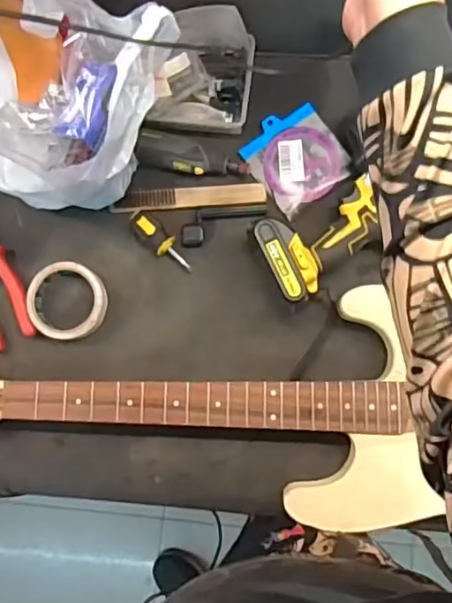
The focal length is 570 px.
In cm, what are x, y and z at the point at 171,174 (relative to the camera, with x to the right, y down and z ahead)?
(-7.1, -16.5, 74.2)

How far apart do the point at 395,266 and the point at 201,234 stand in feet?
1.267

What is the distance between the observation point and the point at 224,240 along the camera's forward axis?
2.376ft

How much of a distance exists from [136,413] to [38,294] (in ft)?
0.663

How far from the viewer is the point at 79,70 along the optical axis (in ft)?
1.716

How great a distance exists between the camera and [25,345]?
727 mm

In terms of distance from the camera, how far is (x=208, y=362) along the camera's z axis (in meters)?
0.714

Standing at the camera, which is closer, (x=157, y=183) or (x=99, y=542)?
(x=157, y=183)

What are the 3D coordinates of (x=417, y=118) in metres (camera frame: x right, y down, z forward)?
(0.115, -0.110, 0.340)

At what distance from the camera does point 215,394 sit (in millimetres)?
668

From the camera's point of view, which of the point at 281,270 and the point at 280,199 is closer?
the point at 281,270

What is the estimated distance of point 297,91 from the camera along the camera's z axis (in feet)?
2.377

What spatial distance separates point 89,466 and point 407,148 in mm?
552

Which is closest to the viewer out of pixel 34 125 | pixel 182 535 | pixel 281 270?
pixel 34 125

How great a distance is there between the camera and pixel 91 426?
689mm

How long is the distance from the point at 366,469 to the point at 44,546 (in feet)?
3.664

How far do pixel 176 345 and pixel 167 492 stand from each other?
179mm

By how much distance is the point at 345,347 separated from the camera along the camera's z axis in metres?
0.712

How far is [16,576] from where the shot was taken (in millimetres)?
1458

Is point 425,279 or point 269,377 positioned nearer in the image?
point 425,279

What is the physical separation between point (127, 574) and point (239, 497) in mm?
899

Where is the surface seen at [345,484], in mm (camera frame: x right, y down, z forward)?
(134, 204, 652)

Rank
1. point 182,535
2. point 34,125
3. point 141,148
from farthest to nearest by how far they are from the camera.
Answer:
point 182,535, point 141,148, point 34,125
